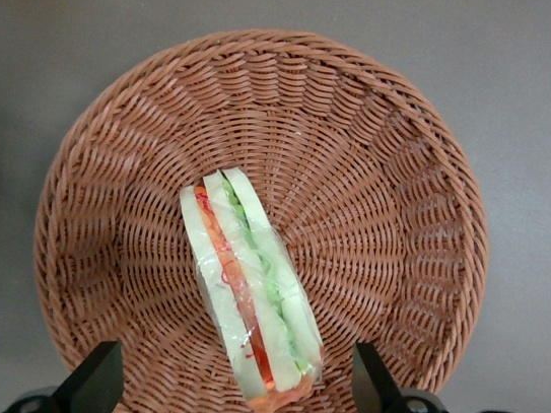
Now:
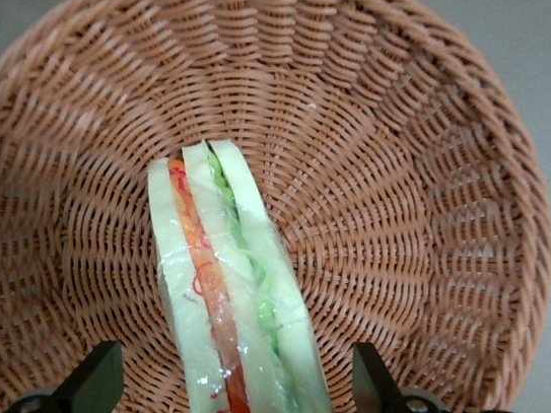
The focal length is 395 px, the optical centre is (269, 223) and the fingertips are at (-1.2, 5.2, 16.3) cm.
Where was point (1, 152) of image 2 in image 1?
[75, 195]
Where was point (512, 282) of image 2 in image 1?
[460, 255]
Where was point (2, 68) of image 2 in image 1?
[72, 136]
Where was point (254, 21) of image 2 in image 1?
[247, 78]
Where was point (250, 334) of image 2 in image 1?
[262, 305]
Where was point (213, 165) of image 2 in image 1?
[227, 189]
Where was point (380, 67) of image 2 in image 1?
[345, 101]
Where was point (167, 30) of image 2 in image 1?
[184, 92]
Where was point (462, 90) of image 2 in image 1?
[406, 116]
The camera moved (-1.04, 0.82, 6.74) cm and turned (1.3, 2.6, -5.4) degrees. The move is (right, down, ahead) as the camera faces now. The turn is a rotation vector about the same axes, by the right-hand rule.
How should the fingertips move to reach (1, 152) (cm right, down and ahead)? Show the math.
Match in image 1: (75, 195)
Lens distortion: small
Corrected for the turn = (75, 195) rotated by (-1.3, -2.6, 5.4) degrees = (56, 184)
Parallax in x = 56 - 1 = 55 px
Pixels from centre = 56 - 269 = -213 px
Depth = (focal length * move right - pixels from centre * move ahead) / parallax = (395 * (-1.04) - (-213) * 6.74) / 55 = (-410.8 - (-1435.62)) / 55 = 1024.82 / 55 = 18.6 cm
Right of the camera = (x - centre x) * depth / focal length = (1 - 269) * 18.6 / 395 = -12.6 cm
Down from the camera = (y - centre y) * depth / focal length = (152 - 223) * 18.6 / 395 = -3.3 cm
From the fingertips = (right, down, depth) - fingertips = (-12.6, -3.3, 18.6) - (-1.2, 5.2, 16.3) = (-11.4, -8.5, 2.3) cm
Is that point where the fingertips would close? no
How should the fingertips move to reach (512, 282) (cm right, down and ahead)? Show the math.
Match in image 1: (460, 255)
Lens distortion: small
Corrected for the turn = (460, 255) rotated by (-1.3, -2.6, 5.4) degrees = (435, 280)
Parallax in x = 435 - 512 = -77 px
Pixels from centre = 435 - 269 = 166 px
Depth = (focal length * move right - pixels from centre * move ahead) / parallax = (395 * (-1.04) - 166 * 6.74) / (-77) = (-410.8 - 1118.84) / (-77) = -1529.64 / (-77) = 19.9 cm
Right of the camera ≈ 12.4 cm
Down from the camera ≈ 3.0 cm
From the fingertips = (right, down, depth) - fingertips = (12.4, 3.0, 19.9) - (-1.2, 5.2, 16.3) = (13.6, -2.2, 3.6) cm
Is that point where the fingertips would close? no
